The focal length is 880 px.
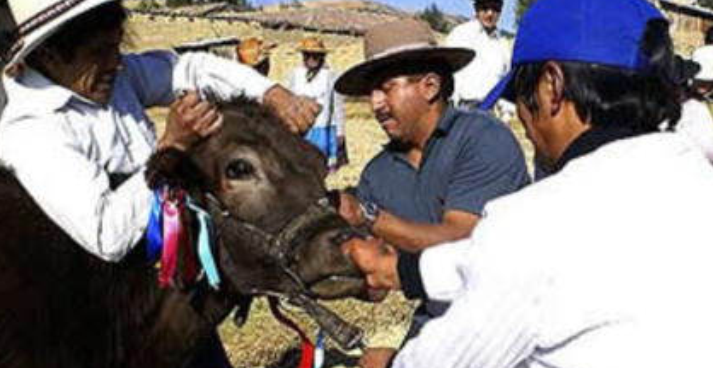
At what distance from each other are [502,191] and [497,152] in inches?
6.5

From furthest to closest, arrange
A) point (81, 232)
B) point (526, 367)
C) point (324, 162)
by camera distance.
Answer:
point (324, 162) → point (81, 232) → point (526, 367)

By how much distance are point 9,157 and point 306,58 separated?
339 inches

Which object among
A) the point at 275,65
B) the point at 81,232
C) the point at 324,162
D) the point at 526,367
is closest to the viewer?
the point at 526,367

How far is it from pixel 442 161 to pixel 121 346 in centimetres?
146

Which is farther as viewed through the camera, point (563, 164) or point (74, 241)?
point (74, 241)

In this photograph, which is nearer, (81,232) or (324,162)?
(81,232)

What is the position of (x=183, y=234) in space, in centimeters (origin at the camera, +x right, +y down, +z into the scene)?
(-61, 18, 318)

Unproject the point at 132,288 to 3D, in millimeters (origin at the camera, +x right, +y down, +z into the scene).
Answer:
(-816, 384, 3288)

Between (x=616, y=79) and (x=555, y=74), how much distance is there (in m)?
0.15

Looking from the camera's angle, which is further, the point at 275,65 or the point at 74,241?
the point at 275,65

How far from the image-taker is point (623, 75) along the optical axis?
2.07 metres

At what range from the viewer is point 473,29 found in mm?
10033

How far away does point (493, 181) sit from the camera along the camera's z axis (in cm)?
361

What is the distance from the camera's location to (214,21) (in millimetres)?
39326

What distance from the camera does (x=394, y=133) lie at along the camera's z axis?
384 centimetres

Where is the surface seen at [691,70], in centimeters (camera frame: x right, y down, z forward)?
(281, -95, 718)

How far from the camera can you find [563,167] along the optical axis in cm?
207

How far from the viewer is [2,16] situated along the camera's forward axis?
83.8ft

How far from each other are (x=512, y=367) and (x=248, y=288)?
60.1 inches

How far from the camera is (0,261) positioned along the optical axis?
10.1 ft

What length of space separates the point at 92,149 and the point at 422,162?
1.36 metres

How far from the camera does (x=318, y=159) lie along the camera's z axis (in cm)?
347
